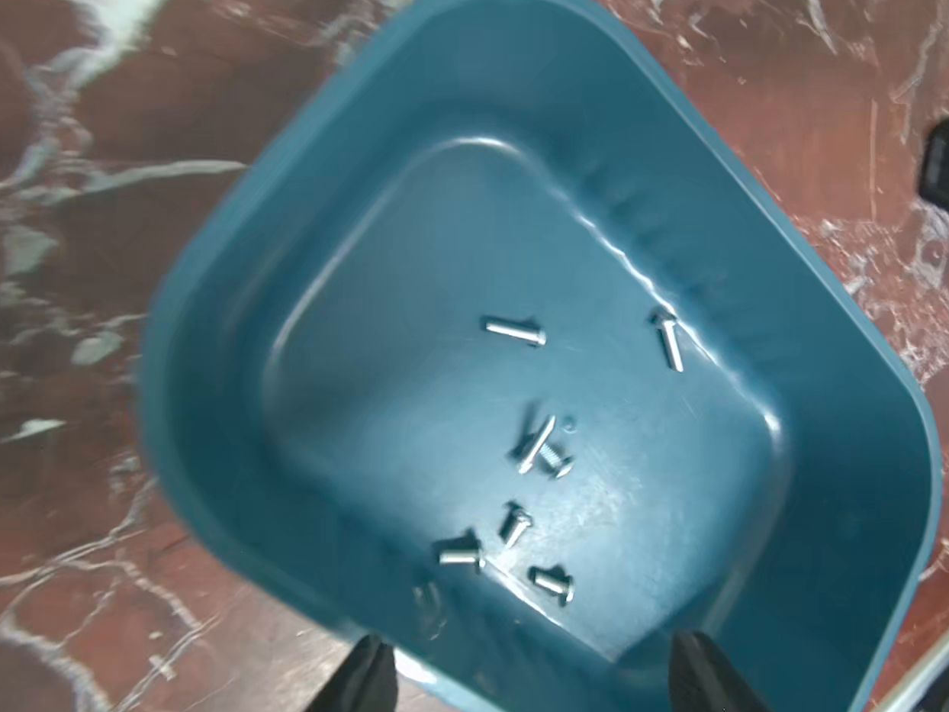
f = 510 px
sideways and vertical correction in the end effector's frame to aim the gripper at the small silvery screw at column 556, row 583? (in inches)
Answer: 0.4 in right, 3.0 in down.
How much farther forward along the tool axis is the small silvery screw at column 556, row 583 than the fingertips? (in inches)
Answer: Roughly 3.3 in.
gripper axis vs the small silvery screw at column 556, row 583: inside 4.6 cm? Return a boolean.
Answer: false
